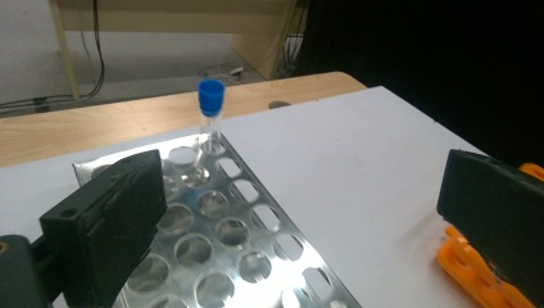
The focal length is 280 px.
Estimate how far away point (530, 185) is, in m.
0.064
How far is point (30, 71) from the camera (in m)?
1.462
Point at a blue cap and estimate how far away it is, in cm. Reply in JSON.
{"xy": [211, 86], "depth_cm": 17.4}
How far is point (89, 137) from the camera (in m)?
0.310
